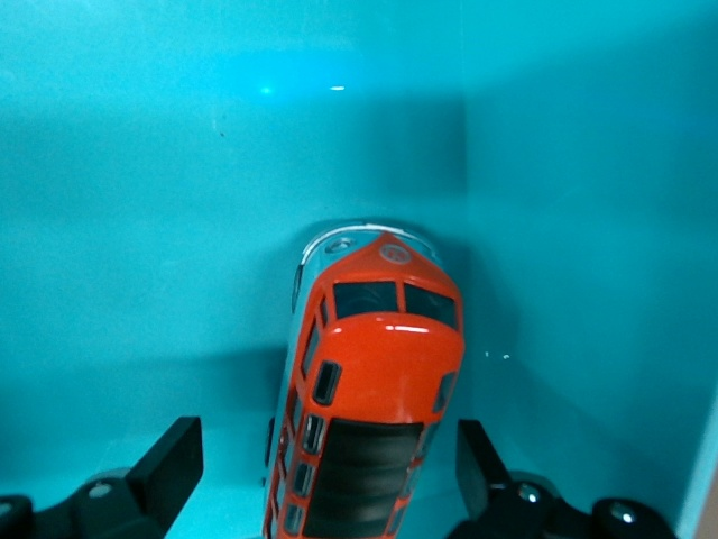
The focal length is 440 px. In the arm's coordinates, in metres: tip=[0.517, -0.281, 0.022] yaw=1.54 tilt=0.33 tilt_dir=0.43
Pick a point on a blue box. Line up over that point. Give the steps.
Blue box: pixel (135, 225)
Where the gripper would land: (332, 429)
Error right in the picture ≈ -0.061 m
Error up in the picture ≈ 0.077 m
Picture right, in the arm's axes = (cos(yaw), sin(yaw)) = (cos(1.54), sin(1.54)) = (0.031, 1.000)
Picture up, in the arm's axes = (-sin(yaw), cos(yaw)) = (-1.000, 0.031)
Move = error right · picture right + error up · picture up = -0.061 · (0.031, 1.000) + 0.077 · (-1.000, 0.031) = (-0.079, -0.059) m
Goal = tip + move = (0.517, -0.281) + (-0.079, -0.059) = (0.438, -0.340) m
Length of the move = √((-0.079)² + (-0.059)²) = 0.099 m
Lined up already (within 0.02 m)? 0.099 ≥ 0.02, so no
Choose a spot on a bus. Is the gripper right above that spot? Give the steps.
Bus: pixel (376, 382)
Where the gripper would land: (332, 429)
Error right in the picture ≈ 0.011 m
Error up in the picture ≈ 0.046 m
Picture right, in the arm's axes = (cos(yaw), sin(yaw)) = (cos(1.54), sin(1.54)) = (0.031, 1.000)
Picture up, in the arm's axes = (-sin(yaw), cos(yaw)) = (-1.000, 0.031)
Move = error right · picture right + error up · picture up = 0.011 · (0.031, 1.000) + 0.046 · (-1.000, 0.031) = (-0.046, 0.012) m
Goal = tip + move = (0.517, -0.281) + (-0.046, 0.012) = (0.471, -0.269) m
Length of the move = √((-0.046)² + 0.012²) = 0.048 m
Lined up (within 0.02 m)? 0.048 ≥ 0.02, so no
